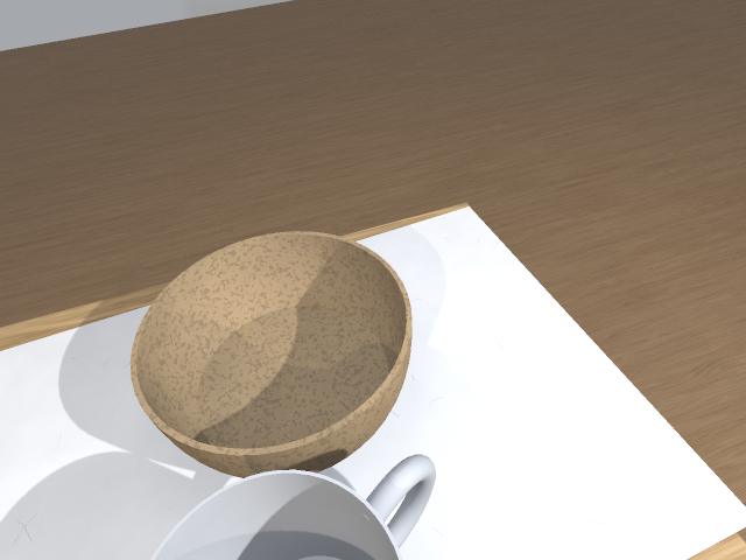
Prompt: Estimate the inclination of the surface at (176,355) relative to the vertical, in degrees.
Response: roughly 14 degrees

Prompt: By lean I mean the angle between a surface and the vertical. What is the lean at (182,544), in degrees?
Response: roughly 0 degrees

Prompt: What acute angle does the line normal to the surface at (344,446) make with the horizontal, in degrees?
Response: roughly 7 degrees

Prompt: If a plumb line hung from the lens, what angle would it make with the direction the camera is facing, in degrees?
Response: roughly 44 degrees

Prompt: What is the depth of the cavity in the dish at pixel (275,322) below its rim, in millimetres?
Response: roughly 56 mm

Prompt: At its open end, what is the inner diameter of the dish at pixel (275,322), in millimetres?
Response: roughly 144 mm

